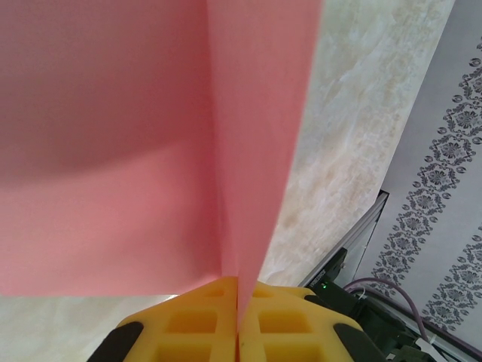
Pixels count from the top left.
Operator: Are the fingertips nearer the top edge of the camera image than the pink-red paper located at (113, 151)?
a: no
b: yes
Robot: a
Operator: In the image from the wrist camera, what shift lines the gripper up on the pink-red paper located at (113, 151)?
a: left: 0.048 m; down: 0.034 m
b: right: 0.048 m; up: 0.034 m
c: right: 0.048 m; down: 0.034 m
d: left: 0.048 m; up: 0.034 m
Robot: d
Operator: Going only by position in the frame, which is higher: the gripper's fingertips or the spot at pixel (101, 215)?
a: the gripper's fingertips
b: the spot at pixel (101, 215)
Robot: b
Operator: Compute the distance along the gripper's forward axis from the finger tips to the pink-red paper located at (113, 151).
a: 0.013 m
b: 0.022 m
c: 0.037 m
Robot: c
